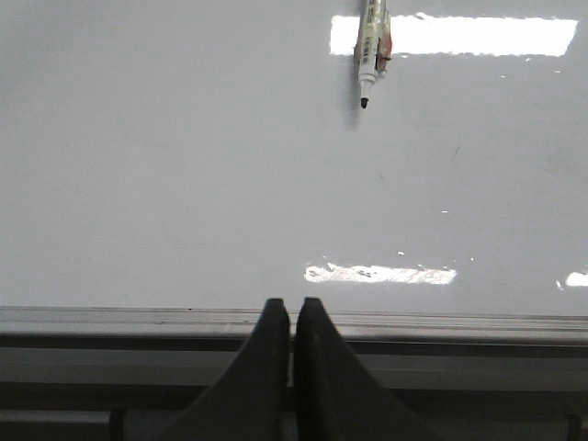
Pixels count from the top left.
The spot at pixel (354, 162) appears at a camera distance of 0.358 meters.
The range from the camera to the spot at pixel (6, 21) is 0.377 meters.
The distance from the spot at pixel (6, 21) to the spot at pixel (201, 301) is 0.283 meters.
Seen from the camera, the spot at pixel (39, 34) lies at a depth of 0.375 meters.
